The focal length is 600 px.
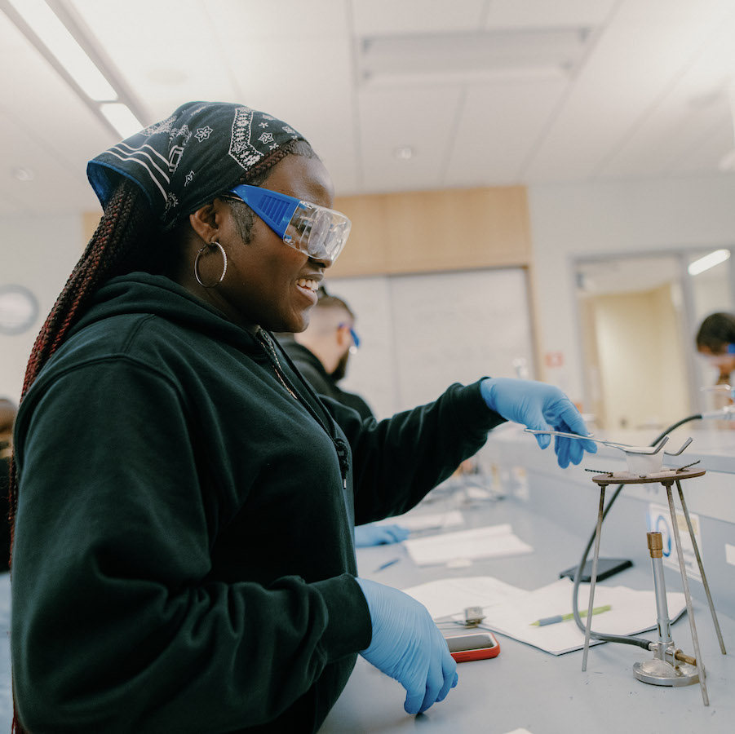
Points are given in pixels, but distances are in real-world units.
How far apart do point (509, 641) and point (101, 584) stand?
0.72 m

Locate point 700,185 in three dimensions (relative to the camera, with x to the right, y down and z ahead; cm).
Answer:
(275, -150, 492)

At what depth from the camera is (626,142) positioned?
13.7ft

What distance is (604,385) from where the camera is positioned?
24.6 ft

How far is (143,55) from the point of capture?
278 cm

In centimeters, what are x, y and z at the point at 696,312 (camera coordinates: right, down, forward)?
(270, -44, 489)

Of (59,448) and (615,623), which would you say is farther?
(615,623)

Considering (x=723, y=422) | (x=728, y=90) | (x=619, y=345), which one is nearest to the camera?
(x=723, y=422)

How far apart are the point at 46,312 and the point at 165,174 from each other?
439cm

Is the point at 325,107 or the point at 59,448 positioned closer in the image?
the point at 59,448

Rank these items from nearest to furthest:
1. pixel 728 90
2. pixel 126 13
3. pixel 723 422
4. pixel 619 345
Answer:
1. pixel 126 13
2. pixel 723 422
3. pixel 728 90
4. pixel 619 345

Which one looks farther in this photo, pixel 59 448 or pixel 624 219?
pixel 624 219

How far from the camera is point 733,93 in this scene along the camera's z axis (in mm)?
3465

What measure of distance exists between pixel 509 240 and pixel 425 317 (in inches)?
35.7

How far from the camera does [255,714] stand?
548 millimetres

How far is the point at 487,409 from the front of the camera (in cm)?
106

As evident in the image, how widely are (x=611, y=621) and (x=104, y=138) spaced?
144 inches

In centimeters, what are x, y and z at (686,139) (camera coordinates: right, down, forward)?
(226, -161, 421)

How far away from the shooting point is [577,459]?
1042 mm

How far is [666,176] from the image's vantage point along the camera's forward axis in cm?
489

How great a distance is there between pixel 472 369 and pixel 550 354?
0.63m

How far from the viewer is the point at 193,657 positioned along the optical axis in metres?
0.51

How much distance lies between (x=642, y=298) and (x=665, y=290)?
0.30m
